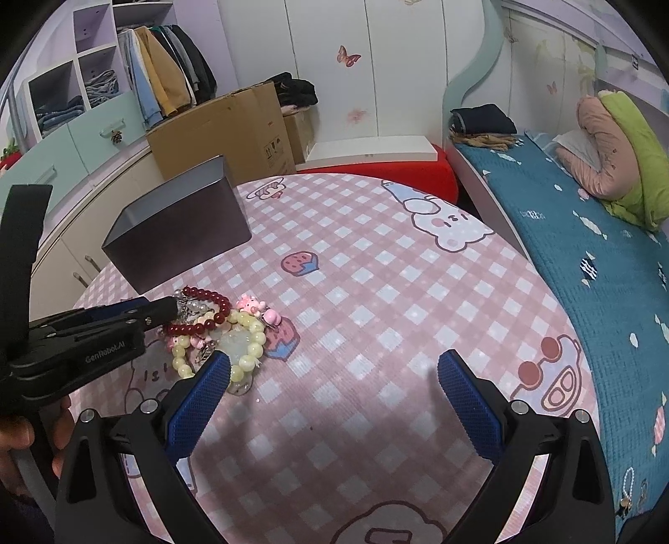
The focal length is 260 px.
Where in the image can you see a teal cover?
(586, 234)

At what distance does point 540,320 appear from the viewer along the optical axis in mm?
132

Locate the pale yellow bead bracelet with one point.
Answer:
(252, 347)

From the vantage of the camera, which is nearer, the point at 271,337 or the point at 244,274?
the point at 271,337

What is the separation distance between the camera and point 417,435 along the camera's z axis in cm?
10.8

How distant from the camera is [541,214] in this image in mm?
623

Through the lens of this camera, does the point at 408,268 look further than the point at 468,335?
Yes

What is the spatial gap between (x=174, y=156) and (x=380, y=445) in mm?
1025

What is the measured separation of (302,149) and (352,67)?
552 millimetres

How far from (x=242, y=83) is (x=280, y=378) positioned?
1.558 meters

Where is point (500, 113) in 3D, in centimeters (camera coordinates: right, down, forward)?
(81.8, -83.2, 88.9)

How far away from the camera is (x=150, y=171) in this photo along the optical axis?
0.751 m

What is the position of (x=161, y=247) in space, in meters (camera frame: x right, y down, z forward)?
(-0.160, -0.030, 0.197)

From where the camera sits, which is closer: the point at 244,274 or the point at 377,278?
the point at 377,278

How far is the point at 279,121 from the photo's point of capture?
0.876 metres

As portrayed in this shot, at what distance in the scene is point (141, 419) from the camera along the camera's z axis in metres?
0.054

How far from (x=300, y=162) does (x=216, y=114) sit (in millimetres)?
581

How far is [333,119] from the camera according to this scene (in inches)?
49.16

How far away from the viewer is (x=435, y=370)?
129 millimetres
